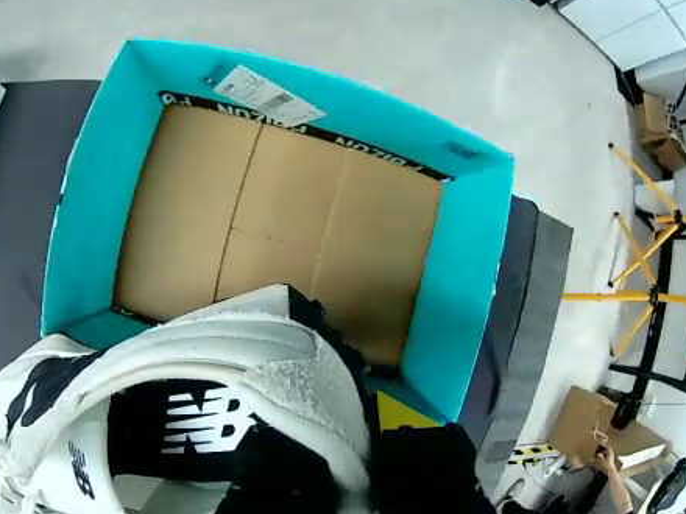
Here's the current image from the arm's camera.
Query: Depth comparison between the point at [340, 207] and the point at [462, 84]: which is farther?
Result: The point at [462, 84] is farther.
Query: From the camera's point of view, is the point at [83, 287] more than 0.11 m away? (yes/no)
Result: Yes
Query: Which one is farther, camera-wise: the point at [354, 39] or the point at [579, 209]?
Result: The point at [579, 209] is further.
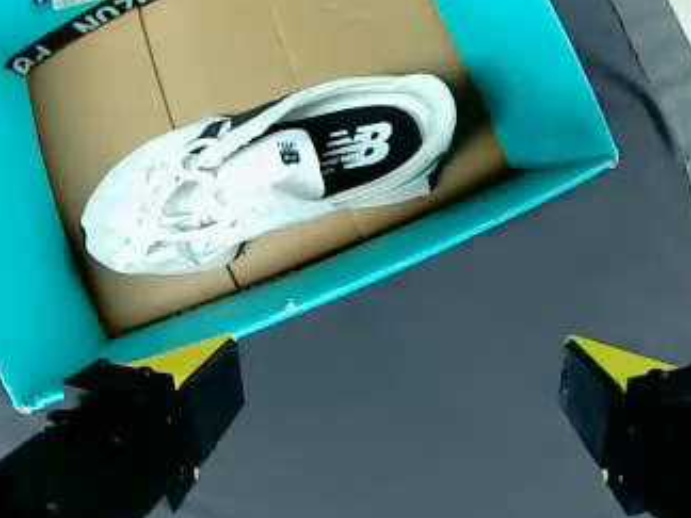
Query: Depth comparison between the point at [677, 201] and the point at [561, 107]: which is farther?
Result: The point at [677, 201] is farther.
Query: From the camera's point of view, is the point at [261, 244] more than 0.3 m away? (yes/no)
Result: Yes
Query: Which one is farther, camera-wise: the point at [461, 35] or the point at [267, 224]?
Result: The point at [461, 35] is further.
